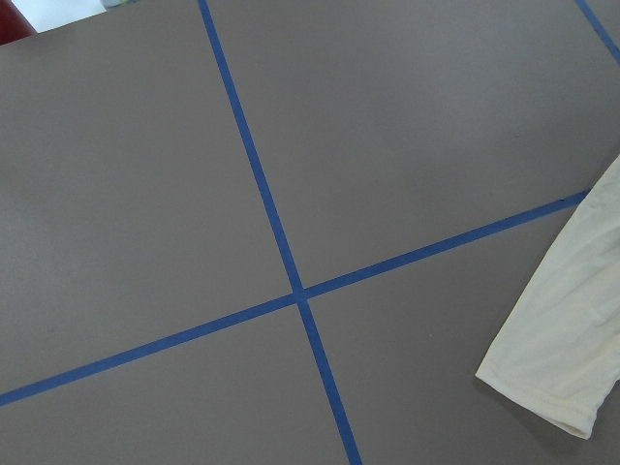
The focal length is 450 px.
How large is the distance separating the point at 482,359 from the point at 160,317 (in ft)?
0.952

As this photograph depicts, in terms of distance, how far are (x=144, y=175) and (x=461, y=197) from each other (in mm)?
319

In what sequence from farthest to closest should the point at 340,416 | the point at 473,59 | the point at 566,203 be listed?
1. the point at 473,59
2. the point at 566,203
3. the point at 340,416

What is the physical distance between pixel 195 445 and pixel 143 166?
0.274 meters

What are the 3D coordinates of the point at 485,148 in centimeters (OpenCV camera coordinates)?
(17.6, -8.7, 45.2)

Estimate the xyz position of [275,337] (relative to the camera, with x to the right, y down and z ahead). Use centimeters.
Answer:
(-3.1, 9.2, 40.5)

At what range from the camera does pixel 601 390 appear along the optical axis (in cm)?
36.9

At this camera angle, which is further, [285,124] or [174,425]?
[285,124]

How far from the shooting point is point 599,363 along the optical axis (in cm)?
37.8

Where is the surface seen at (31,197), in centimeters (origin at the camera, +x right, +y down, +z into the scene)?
(-28.7, -3.9, 46.2)

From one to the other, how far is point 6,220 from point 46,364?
157mm

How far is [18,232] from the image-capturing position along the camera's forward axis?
1.479 feet

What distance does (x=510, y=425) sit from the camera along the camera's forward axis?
372 mm

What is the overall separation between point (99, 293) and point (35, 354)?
0.077 m

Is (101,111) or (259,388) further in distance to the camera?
(101,111)

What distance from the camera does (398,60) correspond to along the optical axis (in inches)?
19.28

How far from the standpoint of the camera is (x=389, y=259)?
0.422 metres

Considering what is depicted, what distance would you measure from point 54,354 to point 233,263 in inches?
7.14

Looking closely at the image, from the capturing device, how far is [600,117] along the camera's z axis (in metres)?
0.455

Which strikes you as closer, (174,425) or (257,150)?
(174,425)

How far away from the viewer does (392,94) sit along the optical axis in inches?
18.77

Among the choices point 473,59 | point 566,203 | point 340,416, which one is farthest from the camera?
point 473,59

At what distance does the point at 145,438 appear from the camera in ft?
1.262
